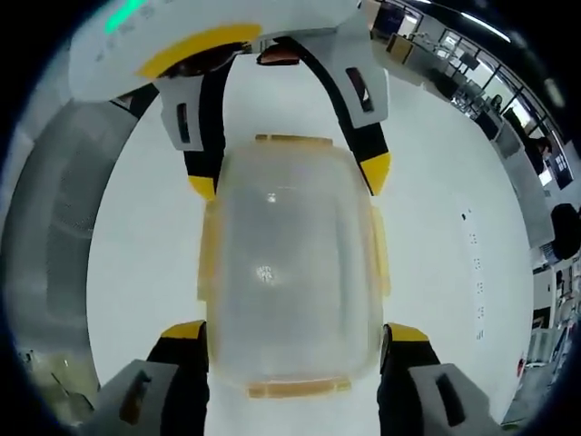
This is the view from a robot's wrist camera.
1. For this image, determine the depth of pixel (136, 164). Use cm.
It's roughly 20 cm from the lens.
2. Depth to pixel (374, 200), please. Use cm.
Its depth is about 21 cm.
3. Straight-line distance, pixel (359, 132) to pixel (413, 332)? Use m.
Looks like 0.11 m.
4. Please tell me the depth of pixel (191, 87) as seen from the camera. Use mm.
Approximately 64 mm.
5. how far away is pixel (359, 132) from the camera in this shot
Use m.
That's 0.09 m.
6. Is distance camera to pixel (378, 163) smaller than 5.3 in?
yes
